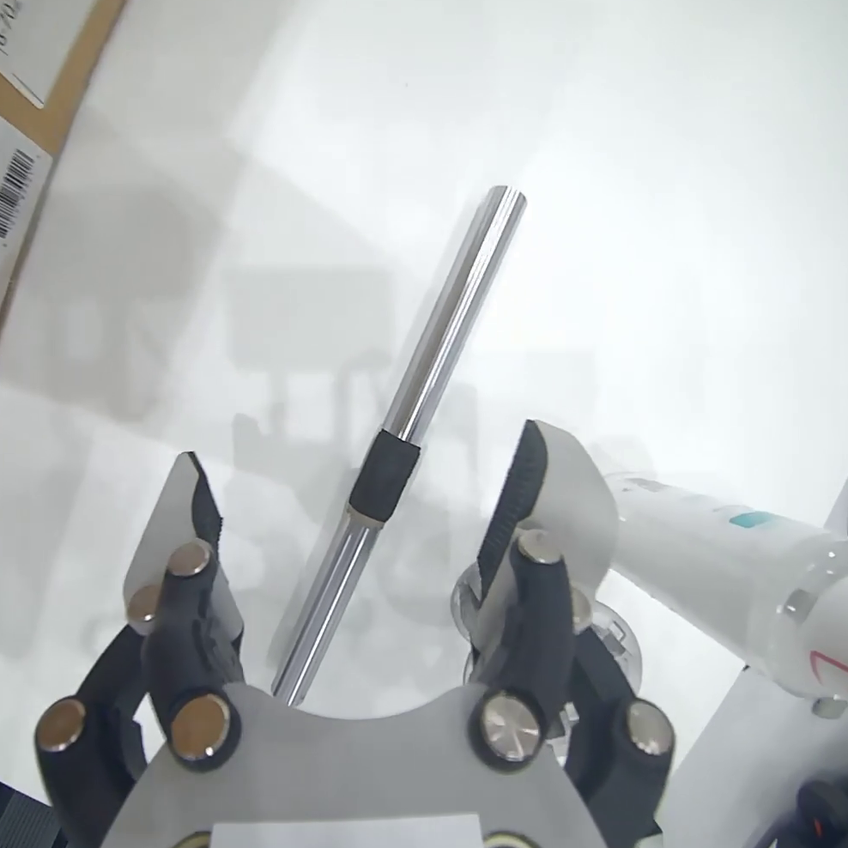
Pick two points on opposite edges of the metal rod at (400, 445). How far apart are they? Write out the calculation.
Physical size ≈ 1.8 cm
Edges: (376, 435), (420, 454)
Size in pixels = √((420 - 376)² + (454 - 435)²) = 48 px
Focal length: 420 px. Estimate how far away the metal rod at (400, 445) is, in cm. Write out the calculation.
Depth = focal length · physical size / size in pixels = 420 · 1.8 / 48 = 15.8 cm
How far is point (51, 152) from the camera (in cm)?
15.7
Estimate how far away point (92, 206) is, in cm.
16.6
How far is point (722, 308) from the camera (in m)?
0.17
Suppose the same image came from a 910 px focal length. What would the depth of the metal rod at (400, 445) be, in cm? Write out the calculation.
Depth = focal length · physical size / size in pixels = 910 · 1.8 / 48 = 34.1 cm
